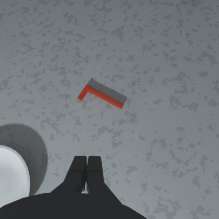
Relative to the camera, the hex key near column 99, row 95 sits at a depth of 272 mm.
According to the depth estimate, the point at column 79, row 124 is 267 mm from the camera.
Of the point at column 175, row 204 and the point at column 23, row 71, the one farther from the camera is the point at column 23, row 71.
